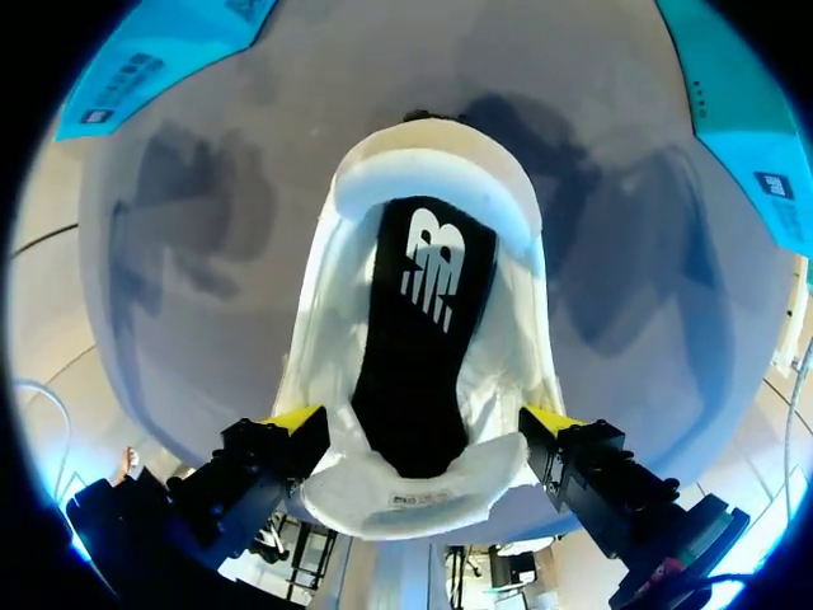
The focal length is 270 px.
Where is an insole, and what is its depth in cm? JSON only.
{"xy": [433, 272], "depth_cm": 12.9}
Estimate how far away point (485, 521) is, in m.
0.294
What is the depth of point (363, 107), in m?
0.132
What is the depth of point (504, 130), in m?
0.135
